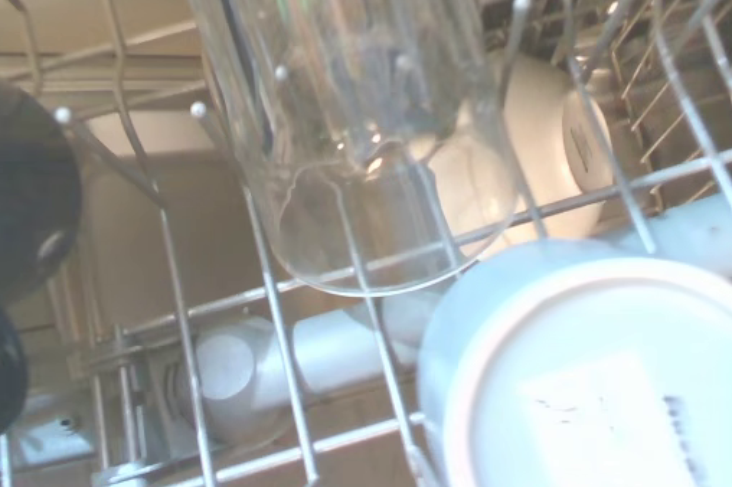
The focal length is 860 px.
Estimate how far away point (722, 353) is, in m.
0.17
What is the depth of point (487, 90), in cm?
25.7
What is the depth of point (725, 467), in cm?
17.4
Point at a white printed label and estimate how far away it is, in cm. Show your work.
Pixel: (604, 434)
Edge pixels: (547, 465), (670, 420)
Size in the image = √((670 − 547)² + (465 − 420)²) = 131 px
Real size ≈ 2.6 cm
Distance = focal length × real size ÷ size in the image = 860 × 2.6 ÷ 131 = 17.1 cm
